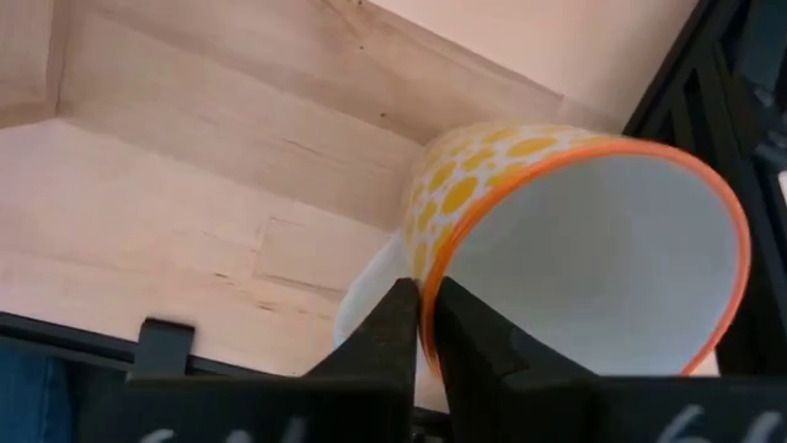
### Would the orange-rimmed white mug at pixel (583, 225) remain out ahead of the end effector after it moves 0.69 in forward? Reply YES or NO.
YES

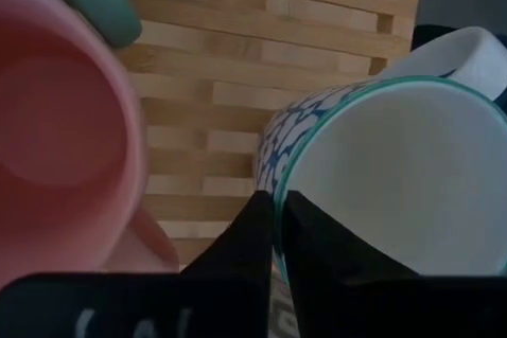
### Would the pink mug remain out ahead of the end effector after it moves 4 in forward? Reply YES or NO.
NO

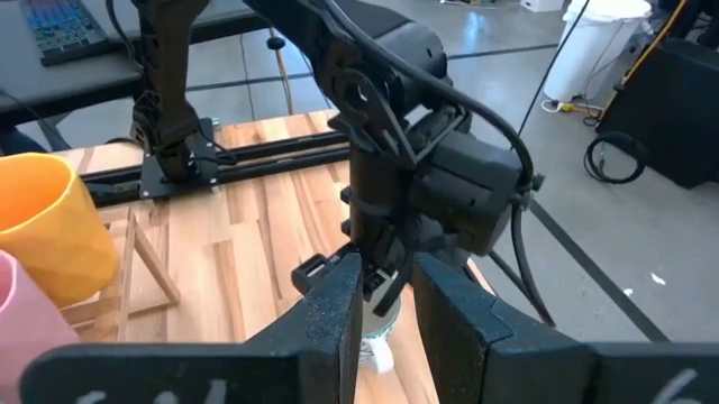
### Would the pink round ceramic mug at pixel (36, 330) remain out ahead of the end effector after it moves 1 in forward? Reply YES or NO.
YES

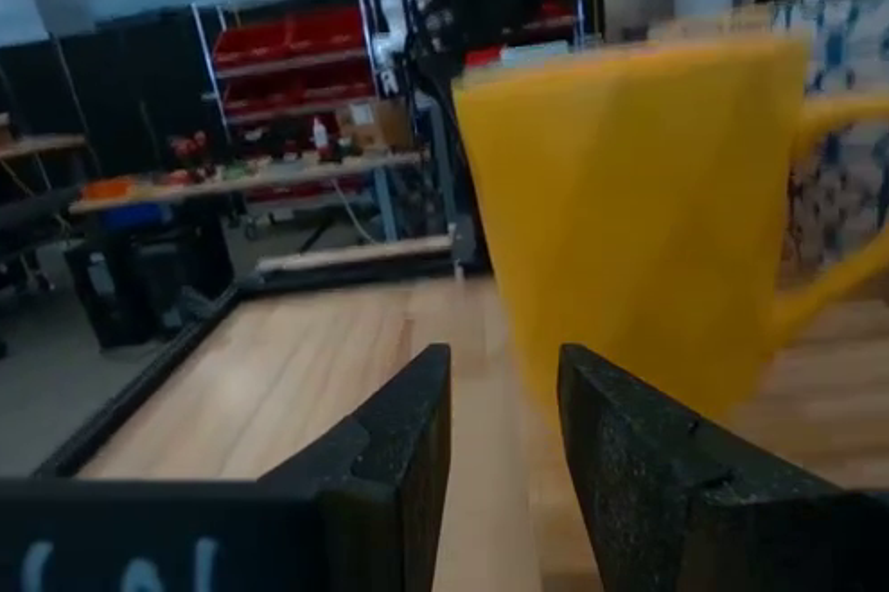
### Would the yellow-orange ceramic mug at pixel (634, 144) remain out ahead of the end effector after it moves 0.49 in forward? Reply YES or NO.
YES

